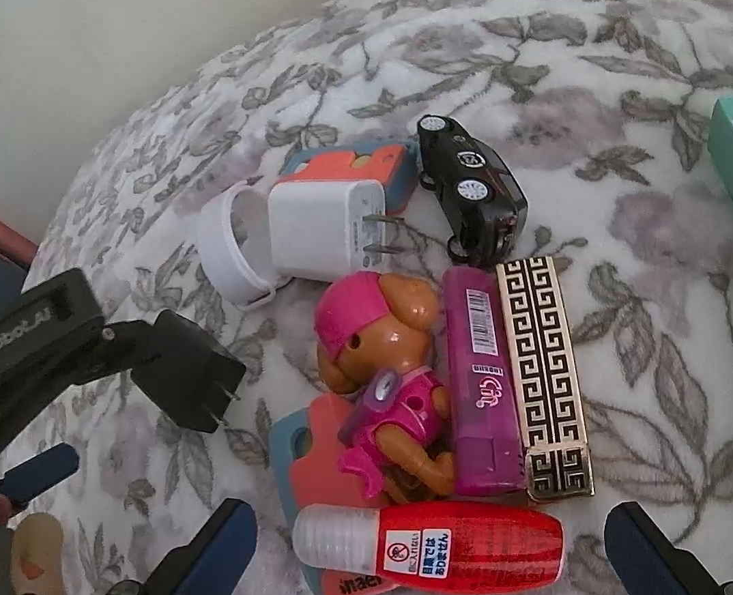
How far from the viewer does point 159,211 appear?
325 millimetres

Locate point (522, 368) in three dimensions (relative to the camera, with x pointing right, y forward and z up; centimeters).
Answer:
(4.7, 11.9, -2.1)

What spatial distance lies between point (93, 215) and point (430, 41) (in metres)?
0.432

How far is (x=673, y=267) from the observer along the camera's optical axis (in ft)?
0.402

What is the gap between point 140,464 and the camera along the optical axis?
0.206 meters

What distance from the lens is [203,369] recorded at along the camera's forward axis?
0.564 feet

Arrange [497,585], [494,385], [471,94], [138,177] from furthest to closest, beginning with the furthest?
1. [138,177]
2. [471,94]
3. [494,385]
4. [497,585]

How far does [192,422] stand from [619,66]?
0.280 m

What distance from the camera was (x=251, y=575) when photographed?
14.5 centimetres

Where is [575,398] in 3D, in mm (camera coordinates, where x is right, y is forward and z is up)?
(61, 109, -28)

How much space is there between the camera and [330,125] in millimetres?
250

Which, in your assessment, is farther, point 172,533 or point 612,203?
point 172,533

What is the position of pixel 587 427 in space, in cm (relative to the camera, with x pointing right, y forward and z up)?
(7.0, 11.5, -4.0)

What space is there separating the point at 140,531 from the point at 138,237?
0.784 feet

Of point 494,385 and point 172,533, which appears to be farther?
point 172,533

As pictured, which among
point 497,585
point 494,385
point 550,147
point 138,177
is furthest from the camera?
point 138,177

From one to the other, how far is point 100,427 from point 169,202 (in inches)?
7.20

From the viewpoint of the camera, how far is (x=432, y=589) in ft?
0.298

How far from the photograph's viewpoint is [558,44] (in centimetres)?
20.0

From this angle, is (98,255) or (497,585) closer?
(497,585)

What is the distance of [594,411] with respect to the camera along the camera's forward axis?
4.58 inches

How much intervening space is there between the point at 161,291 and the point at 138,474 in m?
0.119

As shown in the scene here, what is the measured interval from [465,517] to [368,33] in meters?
0.347
